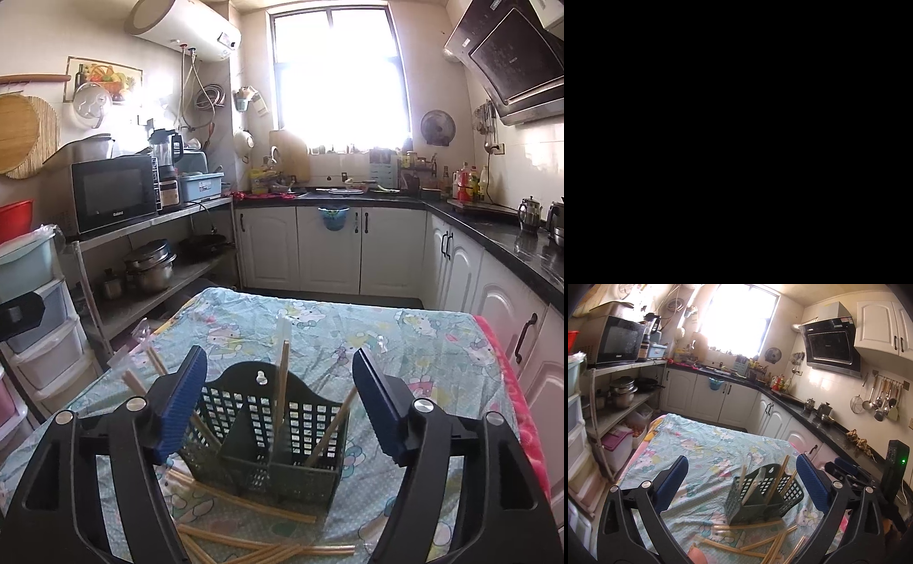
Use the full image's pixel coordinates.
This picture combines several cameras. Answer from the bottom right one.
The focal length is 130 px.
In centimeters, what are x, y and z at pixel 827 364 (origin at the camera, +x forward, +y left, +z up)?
(116.5, -99.2, 63.8)

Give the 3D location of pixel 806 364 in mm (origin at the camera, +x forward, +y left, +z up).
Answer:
(1670, -980, 840)

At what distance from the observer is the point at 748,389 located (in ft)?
5.535

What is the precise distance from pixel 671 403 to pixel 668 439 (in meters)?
1.293

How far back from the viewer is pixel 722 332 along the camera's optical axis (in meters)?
1.833

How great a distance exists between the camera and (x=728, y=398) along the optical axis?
5.551 feet

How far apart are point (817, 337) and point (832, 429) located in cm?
108.8

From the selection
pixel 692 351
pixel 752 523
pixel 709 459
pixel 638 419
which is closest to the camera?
pixel 752 523

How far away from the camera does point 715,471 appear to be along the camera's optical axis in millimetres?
411

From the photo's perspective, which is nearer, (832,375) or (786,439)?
(786,439)

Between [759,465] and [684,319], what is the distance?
2129mm

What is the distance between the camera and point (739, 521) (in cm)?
26.0

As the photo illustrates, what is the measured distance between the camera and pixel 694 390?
5.109 ft

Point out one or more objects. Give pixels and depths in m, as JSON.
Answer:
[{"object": "black counter", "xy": [826, 422], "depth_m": 0.954}, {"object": "table", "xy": [697, 448], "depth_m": 0.492}, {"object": "dark green slotted utensil basket", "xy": [755, 501], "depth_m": 0.260}]

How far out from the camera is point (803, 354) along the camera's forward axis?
1.728 metres

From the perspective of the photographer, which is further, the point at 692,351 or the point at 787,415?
the point at 692,351

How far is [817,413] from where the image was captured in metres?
1.156

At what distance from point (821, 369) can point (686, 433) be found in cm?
166.0
